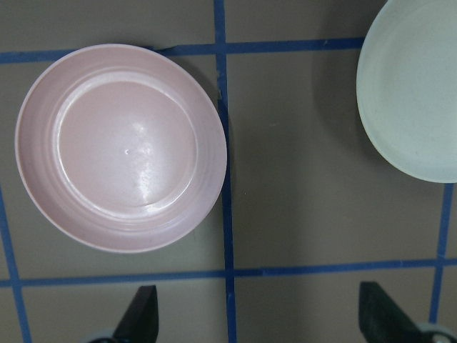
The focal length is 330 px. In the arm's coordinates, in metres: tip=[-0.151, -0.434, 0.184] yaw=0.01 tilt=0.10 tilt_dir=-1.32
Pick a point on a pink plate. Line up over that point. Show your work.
Pink plate: pixel (121, 153)
Going straight down, the gripper lands at: (238, 186)
Gap right in the picture: about -0.121 m
Gap up in the picture: about 0.040 m
Picture right, in the arm's axes = (cos(yaw), sin(yaw)) = (cos(0.01), sin(0.01)) = (1.000, 0.010)
Picture up, in the arm's axes = (-sin(yaw), cos(yaw)) = (-0.010, 1.000)
Move = gap right * picture right + gap up * picture up = -0.121 * (1.000, 0.010) + 0.040 * (-0.010, 1.000) = (-0.121, 0.039) m
New position = tip + move = (-0.151, -0.434) + (-0.121, 0.039) = (-0.272, -0.395) m
Distance to move = sqrt((-0.121)^2 + 0.039^2) = 0.127 m
Lined up already (within 0.02 m)? 0.127 >= 0.02, so no
